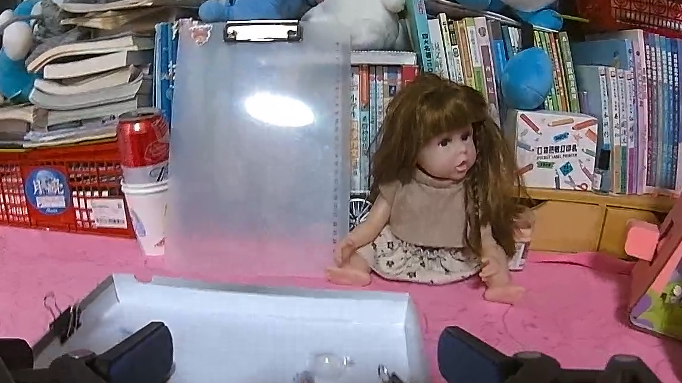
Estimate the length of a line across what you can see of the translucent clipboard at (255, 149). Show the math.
Actual span: about 21.8 cm
Opposite edges: (171, 147), (348, 152)
Apparent span = sqrt((348 - 171)^2 + (152 - 147)^2) = 177 px
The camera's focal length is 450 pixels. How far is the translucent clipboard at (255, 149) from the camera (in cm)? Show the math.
Distance = focal length * actual span / apparent span = 450 * 21.8 / 177 = 55.4 cm
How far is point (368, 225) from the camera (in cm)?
50.6
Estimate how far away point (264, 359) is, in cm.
35.2
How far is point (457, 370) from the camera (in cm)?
11.5
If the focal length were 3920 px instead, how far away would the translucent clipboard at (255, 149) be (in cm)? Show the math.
Distance = focal length * actual span / apparent span = 3920 * 21.8 / 177 = 482.8 cm
